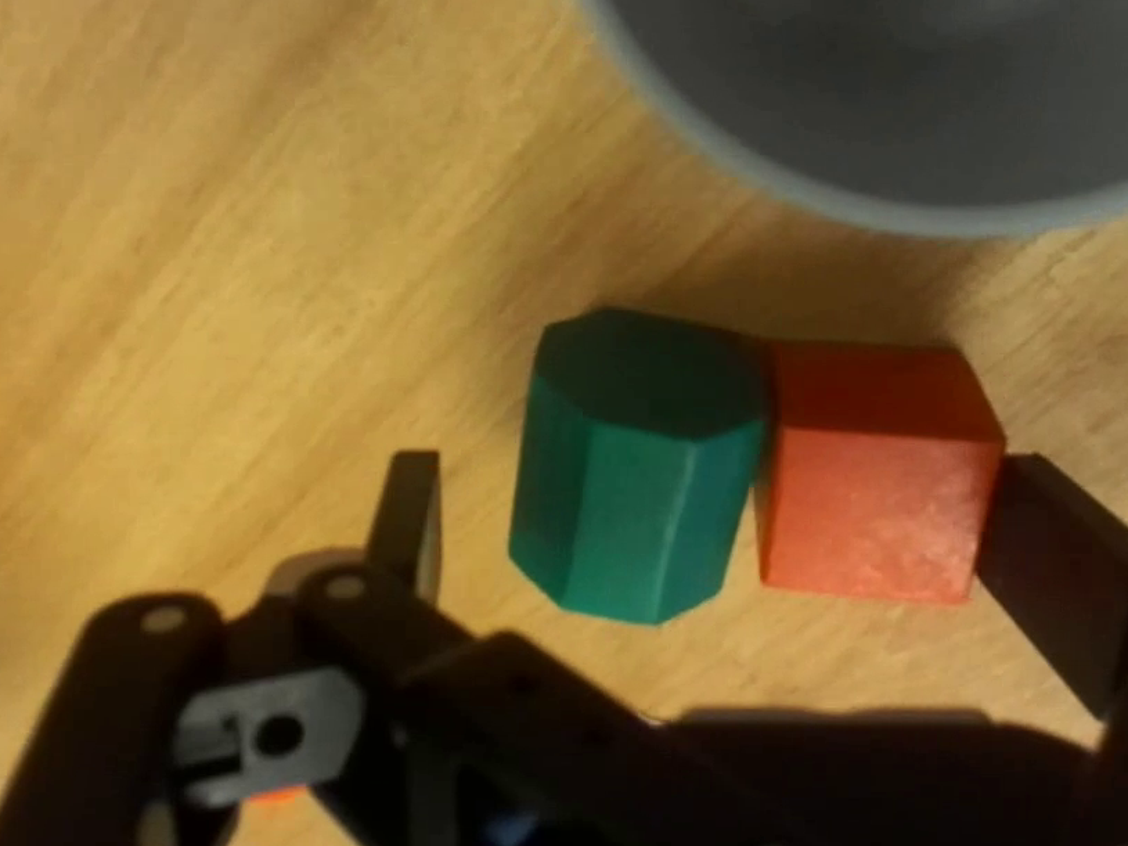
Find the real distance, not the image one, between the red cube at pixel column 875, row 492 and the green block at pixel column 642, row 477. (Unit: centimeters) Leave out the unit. 3.5
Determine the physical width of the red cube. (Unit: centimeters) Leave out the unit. 3.3
